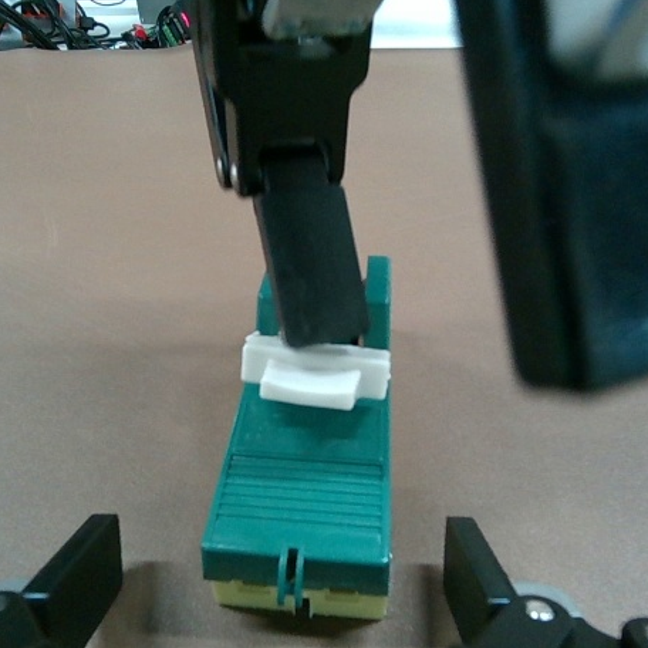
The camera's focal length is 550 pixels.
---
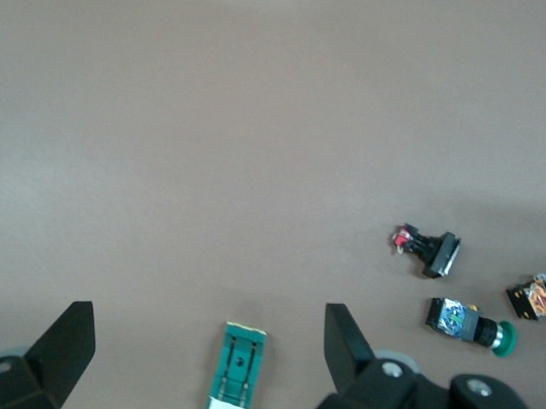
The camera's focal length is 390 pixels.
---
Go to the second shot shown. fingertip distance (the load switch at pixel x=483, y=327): 38.3 cm
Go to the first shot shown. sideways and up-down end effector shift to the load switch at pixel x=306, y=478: Right 0.8 cm, up 3.1 cm
